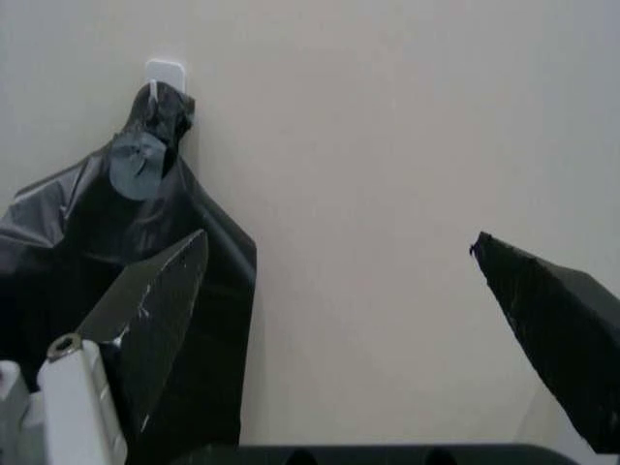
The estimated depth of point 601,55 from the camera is 0.44 m.
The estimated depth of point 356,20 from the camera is 0.42 m.
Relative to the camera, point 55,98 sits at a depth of 0.40 m.
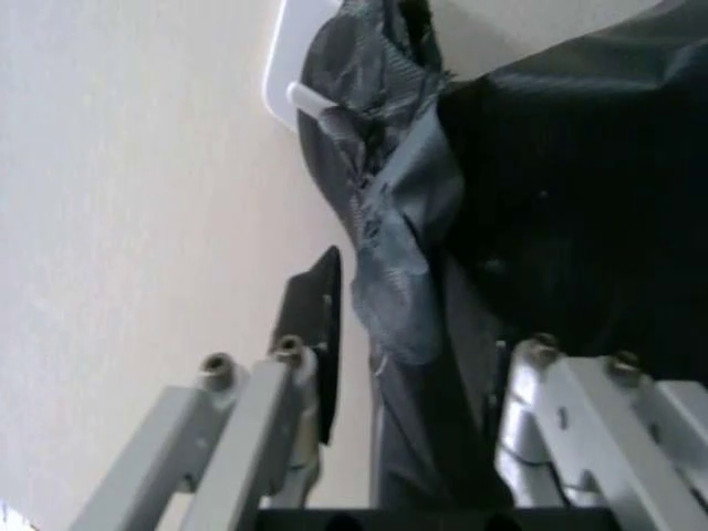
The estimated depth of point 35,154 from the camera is 0.25 m.
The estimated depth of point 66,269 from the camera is 0.28 m.
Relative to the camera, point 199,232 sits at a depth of 0.23 m.
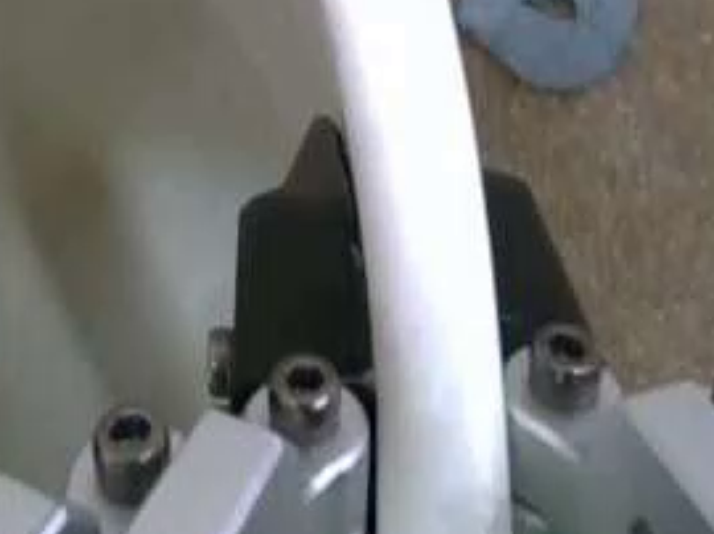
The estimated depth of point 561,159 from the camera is 0.33 m.
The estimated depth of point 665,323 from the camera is 0.32 m.
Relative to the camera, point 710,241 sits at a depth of 0.32 m.
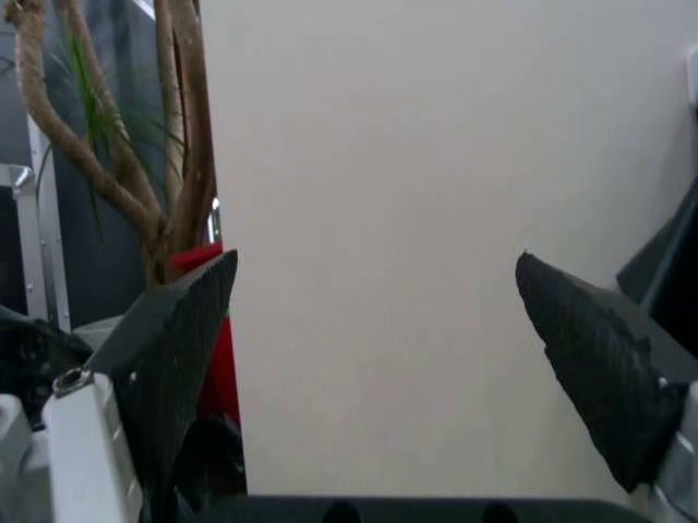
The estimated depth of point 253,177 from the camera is 0.49 m.
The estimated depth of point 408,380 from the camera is 0.46 m.
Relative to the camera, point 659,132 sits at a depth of 0.39 m.
